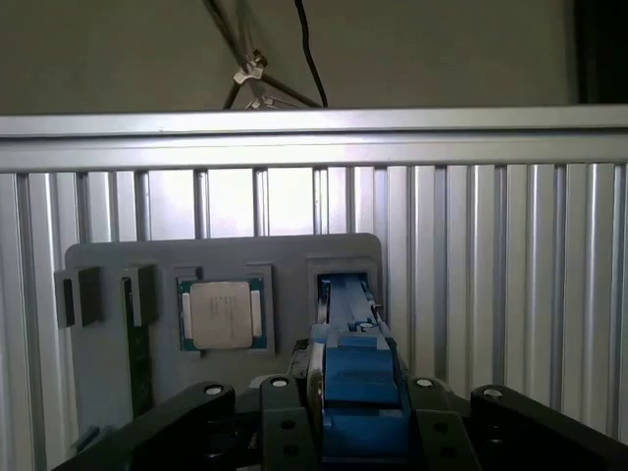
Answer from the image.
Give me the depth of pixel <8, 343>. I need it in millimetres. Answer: It's 260 millimetres away.
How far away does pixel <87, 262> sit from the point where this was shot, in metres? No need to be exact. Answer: That's 0.25 metres.
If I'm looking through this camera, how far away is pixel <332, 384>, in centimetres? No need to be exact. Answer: 10 centimetres or so.
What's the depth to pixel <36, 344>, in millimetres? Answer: It's 260 millimetres away.
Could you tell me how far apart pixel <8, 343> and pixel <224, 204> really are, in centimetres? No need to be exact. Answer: My estimate is 18 centimetres.
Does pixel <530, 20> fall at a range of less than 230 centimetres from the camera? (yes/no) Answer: yes
